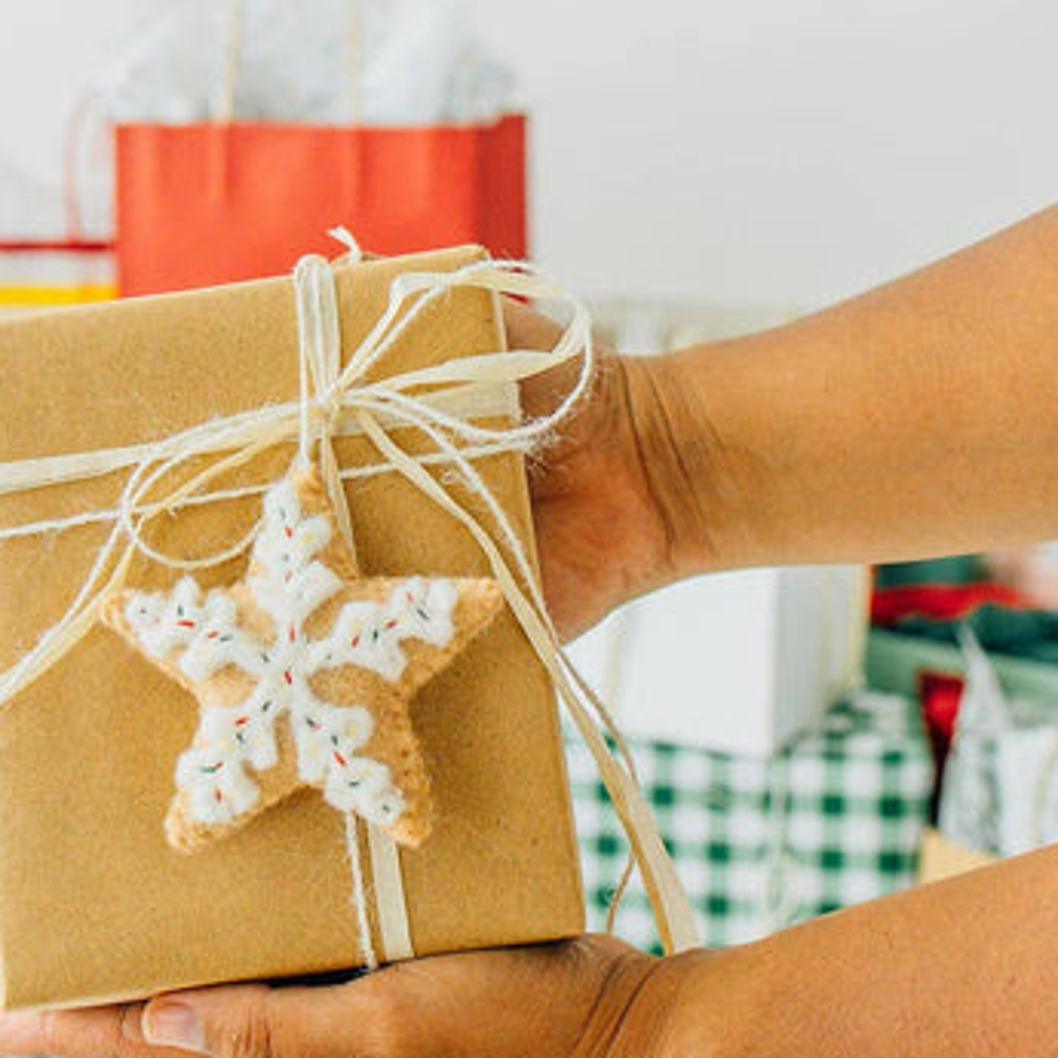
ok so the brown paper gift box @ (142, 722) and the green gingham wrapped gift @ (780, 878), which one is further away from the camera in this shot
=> Between the brown paper gift box @ (142, 722) and the green gingham wrapped gift @ (780, 878), the more distant from the lens is the green gingham wrapped gift.
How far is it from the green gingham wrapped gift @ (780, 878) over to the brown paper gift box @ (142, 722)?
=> The distance from the green gingham wrapped gift @ (780, 878) to the brown paper gift box @ (142, 722) is 0.484m.
